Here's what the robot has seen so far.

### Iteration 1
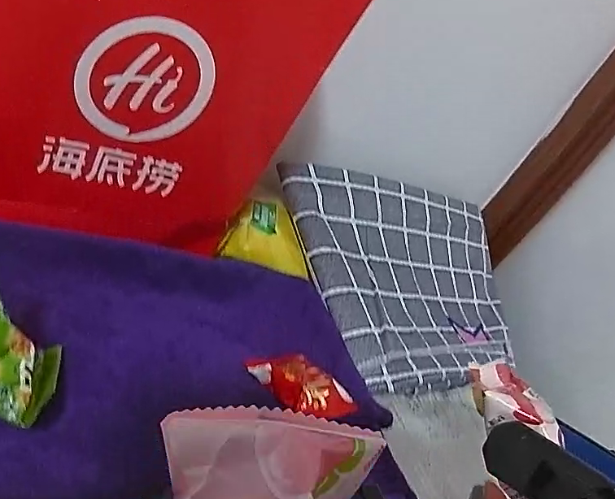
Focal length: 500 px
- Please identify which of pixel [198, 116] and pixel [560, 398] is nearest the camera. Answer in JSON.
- {"value": "pixel [198, 116]"}
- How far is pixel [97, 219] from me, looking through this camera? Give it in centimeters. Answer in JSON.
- {"value_cm": 33.1}
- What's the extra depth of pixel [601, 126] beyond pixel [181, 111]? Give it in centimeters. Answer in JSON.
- {"value_cm": 32.1}

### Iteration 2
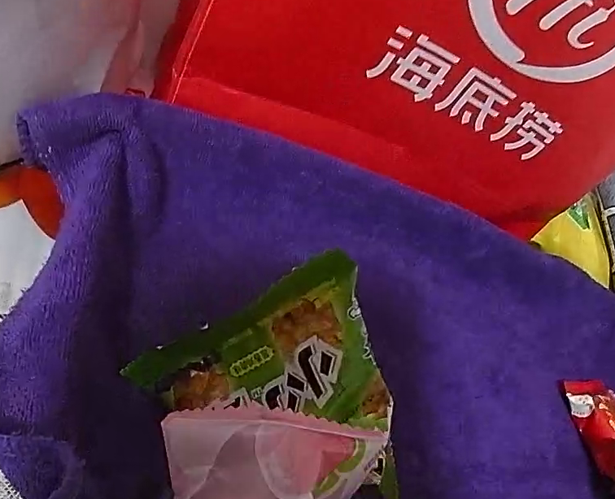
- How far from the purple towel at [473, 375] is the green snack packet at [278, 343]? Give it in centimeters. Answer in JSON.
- {"value_cm": 13.5}
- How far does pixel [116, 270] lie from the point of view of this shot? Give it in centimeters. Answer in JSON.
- {"value_cm": 14.7}

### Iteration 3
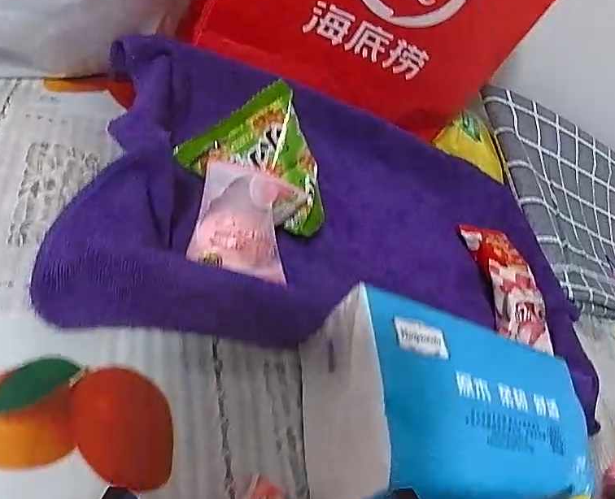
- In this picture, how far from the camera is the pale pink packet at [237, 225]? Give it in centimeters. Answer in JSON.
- {"value_cm": 23.6}
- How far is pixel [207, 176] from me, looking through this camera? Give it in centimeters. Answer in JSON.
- {"value_cm": 25.2}
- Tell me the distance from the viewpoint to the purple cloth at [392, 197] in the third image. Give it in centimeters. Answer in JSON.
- {"value_cm": 38.7}
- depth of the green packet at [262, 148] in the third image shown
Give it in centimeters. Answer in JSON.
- {"value_cm": 26.6}

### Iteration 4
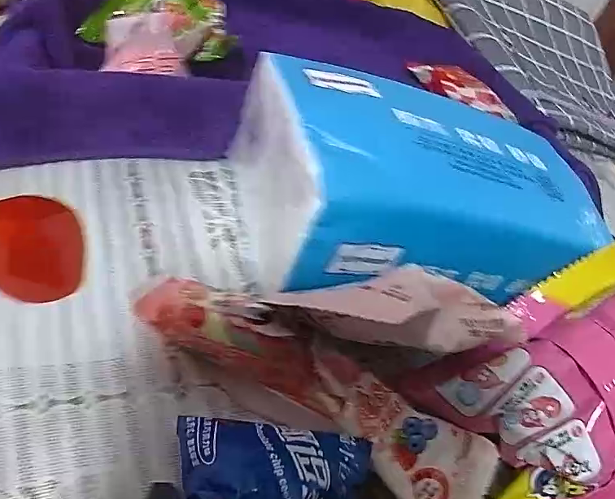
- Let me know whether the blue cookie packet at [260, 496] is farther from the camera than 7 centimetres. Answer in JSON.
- {"value": true}
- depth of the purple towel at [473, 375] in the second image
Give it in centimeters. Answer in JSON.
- {"value_cm": 22.6}
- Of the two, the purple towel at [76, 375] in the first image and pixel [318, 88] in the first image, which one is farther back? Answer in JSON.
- {"value": "pixel [318, 88] in the first image"}
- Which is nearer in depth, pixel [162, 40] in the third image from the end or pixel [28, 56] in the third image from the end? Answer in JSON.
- {"value": "pixel [28, 56] in the third image from the end"}
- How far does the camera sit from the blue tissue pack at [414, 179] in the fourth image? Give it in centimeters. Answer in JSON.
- {"value_cm": 15.0}
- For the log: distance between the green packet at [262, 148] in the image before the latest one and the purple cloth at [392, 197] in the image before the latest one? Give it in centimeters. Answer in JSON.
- {"value_cm": 15.0}
